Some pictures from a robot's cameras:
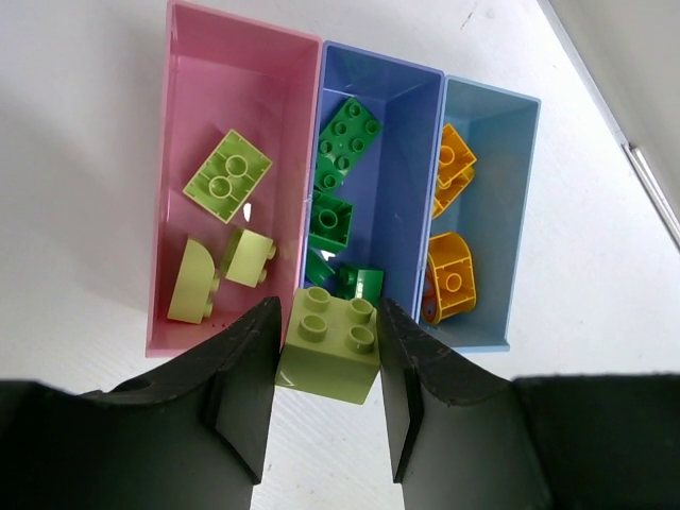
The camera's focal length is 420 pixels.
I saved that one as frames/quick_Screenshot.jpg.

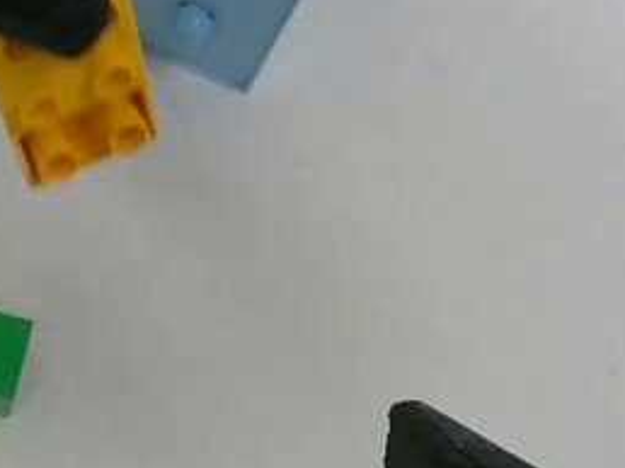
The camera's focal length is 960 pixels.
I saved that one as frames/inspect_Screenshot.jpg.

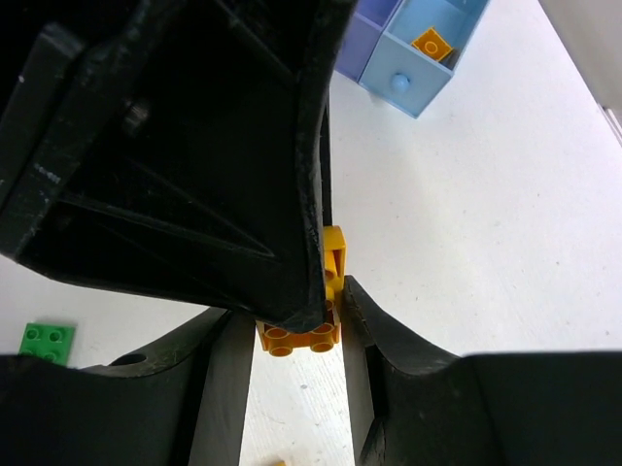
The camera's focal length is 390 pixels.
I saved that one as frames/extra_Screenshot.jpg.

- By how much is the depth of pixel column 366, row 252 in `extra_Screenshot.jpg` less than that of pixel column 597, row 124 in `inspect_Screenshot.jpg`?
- 16.5 centimetres
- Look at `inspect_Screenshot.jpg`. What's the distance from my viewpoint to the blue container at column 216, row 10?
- 41.4 centimetres
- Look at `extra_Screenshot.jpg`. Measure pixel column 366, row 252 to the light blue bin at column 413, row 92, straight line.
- 16.6 centimetres
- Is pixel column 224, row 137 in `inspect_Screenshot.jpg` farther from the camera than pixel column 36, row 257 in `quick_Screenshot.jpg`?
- yes
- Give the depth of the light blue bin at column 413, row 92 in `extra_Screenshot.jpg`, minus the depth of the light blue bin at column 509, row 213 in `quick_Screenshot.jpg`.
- 9.5 centimetres
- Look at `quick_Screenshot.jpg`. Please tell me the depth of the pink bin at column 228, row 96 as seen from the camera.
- 26.2 centimetres
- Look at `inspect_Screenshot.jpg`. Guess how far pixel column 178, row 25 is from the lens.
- 41.8 centimetres
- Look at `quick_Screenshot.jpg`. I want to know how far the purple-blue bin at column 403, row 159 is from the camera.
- 27.4 centimetres
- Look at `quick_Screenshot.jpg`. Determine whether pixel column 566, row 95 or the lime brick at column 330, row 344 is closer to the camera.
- the lime brick at column 330, row 344
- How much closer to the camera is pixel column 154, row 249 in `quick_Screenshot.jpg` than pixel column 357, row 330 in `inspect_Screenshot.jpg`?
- 23.2 centimetres
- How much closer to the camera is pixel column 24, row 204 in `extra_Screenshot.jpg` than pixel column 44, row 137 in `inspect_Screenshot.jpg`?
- 14.7 centimetres
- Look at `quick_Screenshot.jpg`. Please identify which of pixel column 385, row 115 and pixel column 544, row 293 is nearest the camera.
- pixel column 385, row 115
